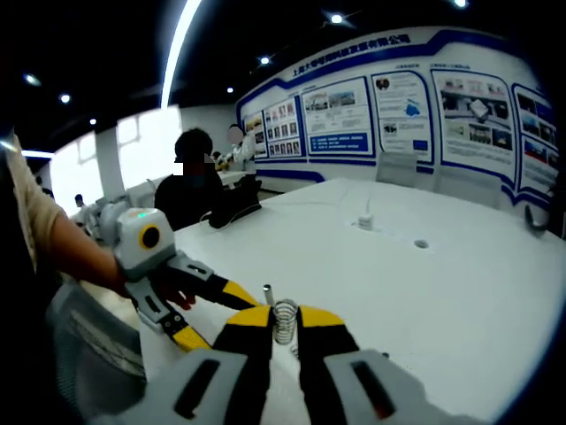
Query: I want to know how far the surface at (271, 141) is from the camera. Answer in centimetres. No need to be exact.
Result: Roughly 356 cm.
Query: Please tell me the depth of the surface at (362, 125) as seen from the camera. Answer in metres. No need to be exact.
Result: About 2.02 m from the camera.
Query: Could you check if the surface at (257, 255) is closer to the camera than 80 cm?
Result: Yes
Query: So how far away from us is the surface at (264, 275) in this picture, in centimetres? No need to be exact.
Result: 36 cm, roughly.
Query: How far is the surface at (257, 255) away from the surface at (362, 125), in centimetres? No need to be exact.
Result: 228 cm
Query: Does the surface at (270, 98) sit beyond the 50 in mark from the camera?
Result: Yes
